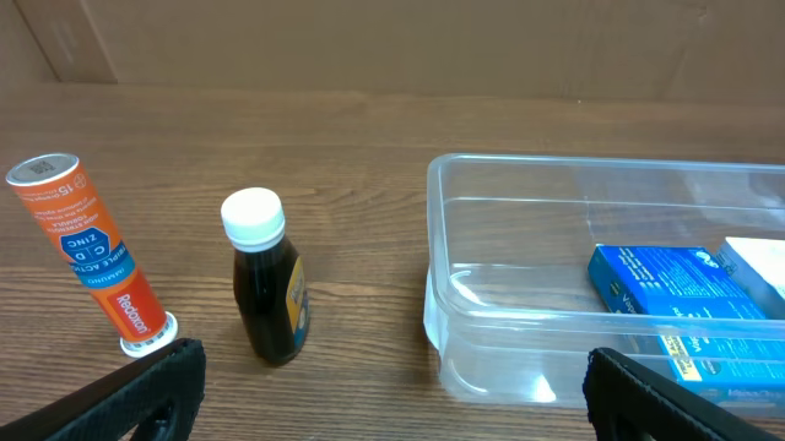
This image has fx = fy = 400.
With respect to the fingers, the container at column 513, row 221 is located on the right.
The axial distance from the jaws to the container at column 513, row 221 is 21.2 centimetres.
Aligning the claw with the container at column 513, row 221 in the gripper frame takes 9.4 centimetres right and 6.6 centimetres down.
